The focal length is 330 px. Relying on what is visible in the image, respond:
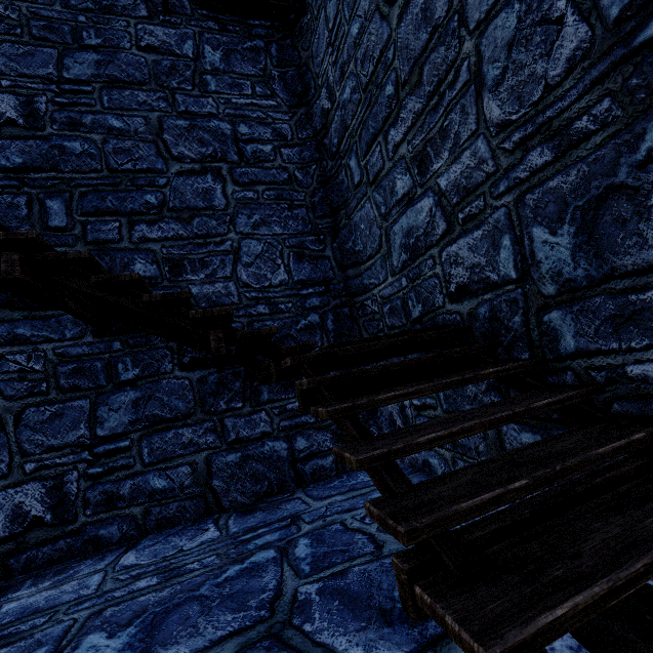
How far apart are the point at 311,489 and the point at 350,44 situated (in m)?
5.97

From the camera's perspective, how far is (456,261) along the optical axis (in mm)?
3099

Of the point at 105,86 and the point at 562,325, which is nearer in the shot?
the point at 562,325

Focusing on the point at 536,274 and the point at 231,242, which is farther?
the point at 231,242

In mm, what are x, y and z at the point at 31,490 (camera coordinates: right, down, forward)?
(-3336, 1850, 3713)

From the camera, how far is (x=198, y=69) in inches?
213

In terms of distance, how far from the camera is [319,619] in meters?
2.01

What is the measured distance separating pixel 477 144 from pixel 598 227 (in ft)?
4.02

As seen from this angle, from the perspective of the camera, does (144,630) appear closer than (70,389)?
Yes

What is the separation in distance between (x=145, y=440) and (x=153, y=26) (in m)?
6.44

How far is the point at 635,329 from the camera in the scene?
6.12 feet

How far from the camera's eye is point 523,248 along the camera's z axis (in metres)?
2.44

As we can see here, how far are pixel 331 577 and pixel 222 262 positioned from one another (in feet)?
13.3

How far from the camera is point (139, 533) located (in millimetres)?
3926

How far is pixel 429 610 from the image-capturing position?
3.47 feet

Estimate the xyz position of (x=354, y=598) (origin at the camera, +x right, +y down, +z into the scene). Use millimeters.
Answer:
(179, 1765, 2137)

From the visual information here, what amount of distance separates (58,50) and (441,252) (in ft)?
20.4

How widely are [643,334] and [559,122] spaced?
4.58 feet

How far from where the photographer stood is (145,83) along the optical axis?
16.7 feet

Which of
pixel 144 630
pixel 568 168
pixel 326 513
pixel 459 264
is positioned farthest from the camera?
pixel 326 513

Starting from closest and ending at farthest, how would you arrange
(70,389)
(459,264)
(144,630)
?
(144,630), (459,264), (70,389)

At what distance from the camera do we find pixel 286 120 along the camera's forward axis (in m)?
5.70

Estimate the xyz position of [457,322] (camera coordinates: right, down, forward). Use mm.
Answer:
(1281, -42, 3204)
